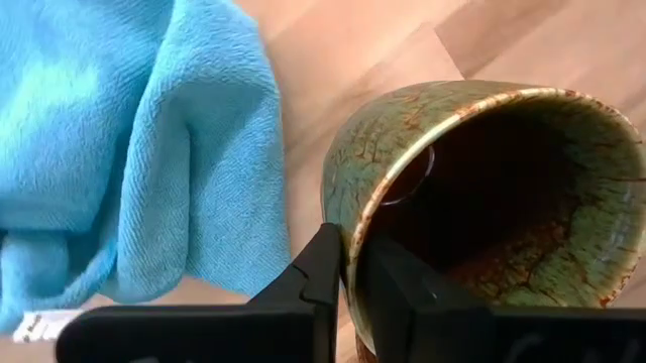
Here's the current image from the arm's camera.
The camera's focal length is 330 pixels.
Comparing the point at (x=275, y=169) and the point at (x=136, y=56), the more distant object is the point at (x=275, y=169).
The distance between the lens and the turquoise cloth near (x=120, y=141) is 16.2 cm.
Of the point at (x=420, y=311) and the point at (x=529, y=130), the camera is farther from the point at (x=529, y=130).
